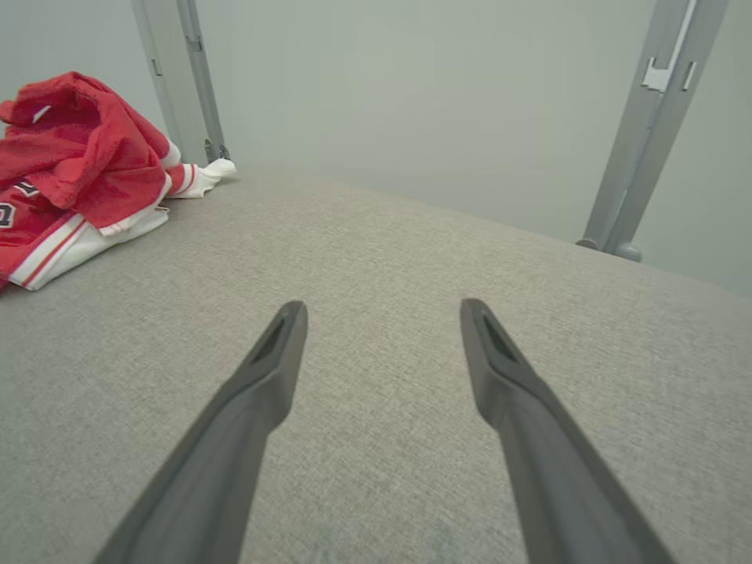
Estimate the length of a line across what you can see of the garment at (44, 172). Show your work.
True span ≈ 15.0 cm
Opposite edges: (7, 100), (89, 259)
Span in the image = √((89 - 7)² + (259 - 100)²) = 179 px
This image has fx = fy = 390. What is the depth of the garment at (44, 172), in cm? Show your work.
Depth = focal length · true span / span in the image = 390 · 15.0 / 179 = 32.7 cm
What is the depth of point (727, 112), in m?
0.47
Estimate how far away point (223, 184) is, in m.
0.50
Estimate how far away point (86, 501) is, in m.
0.18
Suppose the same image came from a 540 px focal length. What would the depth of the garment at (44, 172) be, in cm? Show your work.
Depth = focal length · true span / span in the image = 540 · 15.0 / 179 = 45.3 cm
